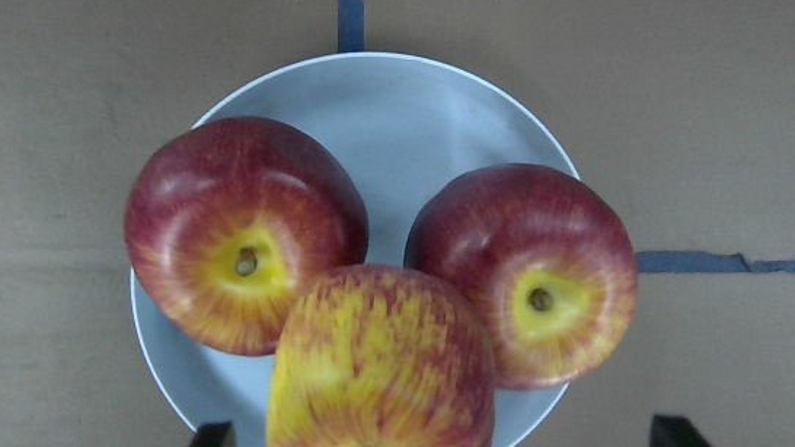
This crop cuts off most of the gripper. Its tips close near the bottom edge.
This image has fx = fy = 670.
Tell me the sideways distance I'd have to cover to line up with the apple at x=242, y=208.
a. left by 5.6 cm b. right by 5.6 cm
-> a.
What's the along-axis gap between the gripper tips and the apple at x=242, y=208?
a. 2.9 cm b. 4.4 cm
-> b.
